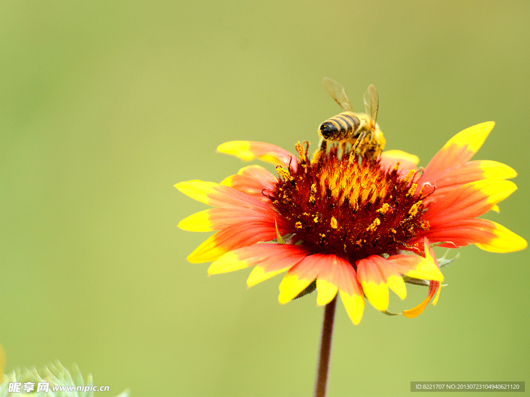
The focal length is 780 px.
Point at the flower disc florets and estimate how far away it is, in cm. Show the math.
Pixel: (349, 205)
Opposite edges: (275, 189), (427, 224)
Apparent size = √((427 − 275)² + (224 − 189)²) = 156 px
True size ≈ 2.5 cm
Distance from the camera = focal length × true size ÷ apparent size = 780 × 2.5 ÷ 156 = 12.5 cm
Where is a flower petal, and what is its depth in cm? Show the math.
Pixel: (260, 258)
Opposite edges: (210, 265), (306, 252)
Apparent size = √((306 − 210)² + (265 − 252)²) = 97 px
True size ≈ 1.4 cm
Distance from the camera = focal length × true size ÷ apparent size = 780 × 1.4 ÷ 97 = 11.3 cm
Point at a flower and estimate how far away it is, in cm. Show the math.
Pixel: (350, 219)
Opposite edges: (182, 227), (514, 188)
Apparent size = √((514 − 182)² + (227 − 188)²) = 334 px
True size ≈ 5.3 cm
Distance from the camera = focal length × true size ÷ apparent size = 780 × 5.3 ÷ 334 = 12.4 cm
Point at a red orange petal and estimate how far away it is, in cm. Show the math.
Pixel: (476, 235)
Opposite edges: (418, 233), (526, 241)
Apparent size = √((526 − 418)² + (241 − 233)²) = 108 px
True size ≈ 1.7 cm
Distance from the camera = focal length × true size ÷ apparent size = 780 × 1.7 ÷ 108 = 12.3 cm
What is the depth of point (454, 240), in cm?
12.3
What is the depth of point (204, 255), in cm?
11.9
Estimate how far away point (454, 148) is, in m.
0.14
